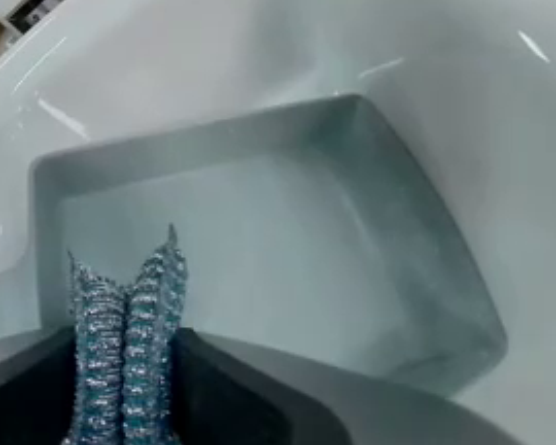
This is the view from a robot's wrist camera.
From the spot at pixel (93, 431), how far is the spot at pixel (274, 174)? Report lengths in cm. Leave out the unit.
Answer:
16.1
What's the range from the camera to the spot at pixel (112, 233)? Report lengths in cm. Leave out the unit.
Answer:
15.6
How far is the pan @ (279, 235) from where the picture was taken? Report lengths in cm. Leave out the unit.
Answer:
18.3
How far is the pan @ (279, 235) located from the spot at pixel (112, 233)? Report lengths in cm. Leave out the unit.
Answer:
9.4
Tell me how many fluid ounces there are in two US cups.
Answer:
There are 16 US fluid ounces in two US cups.
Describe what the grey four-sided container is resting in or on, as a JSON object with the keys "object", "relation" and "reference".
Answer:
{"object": "grey four-sided container", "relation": "on", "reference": "glossy white surface"}
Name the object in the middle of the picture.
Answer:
A shallow grey tray
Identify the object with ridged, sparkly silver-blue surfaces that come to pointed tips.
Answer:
It is the pair of gripper fingers, which have a ridged, glittery covering.
